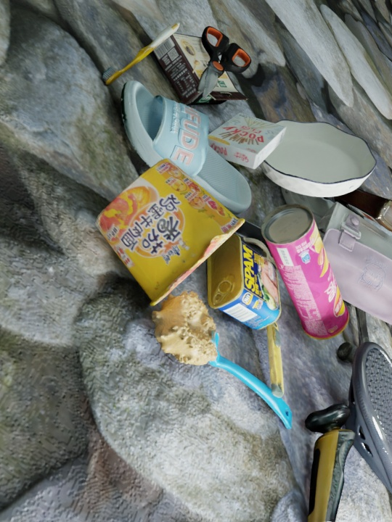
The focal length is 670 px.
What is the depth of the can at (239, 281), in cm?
86.0
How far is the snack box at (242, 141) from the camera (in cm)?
104.0
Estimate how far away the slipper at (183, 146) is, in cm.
89.7
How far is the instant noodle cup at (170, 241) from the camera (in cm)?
72.3
